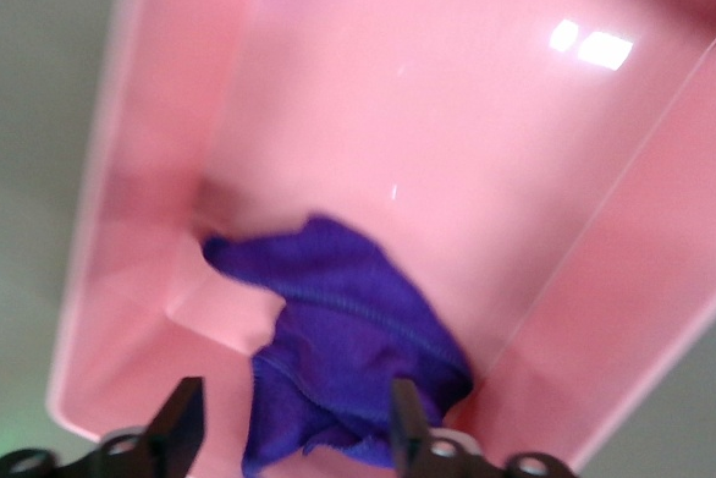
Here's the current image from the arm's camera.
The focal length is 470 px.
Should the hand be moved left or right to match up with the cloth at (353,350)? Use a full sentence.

With respect to the fingers, the cloth is located on the right.

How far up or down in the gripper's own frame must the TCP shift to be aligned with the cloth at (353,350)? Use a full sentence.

The up/down offset of the cloth at (353,350) from the tool axis, in the gripper's own frame, is 0.9 inches down.

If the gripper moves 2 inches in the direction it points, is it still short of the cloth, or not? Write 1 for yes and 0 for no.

1

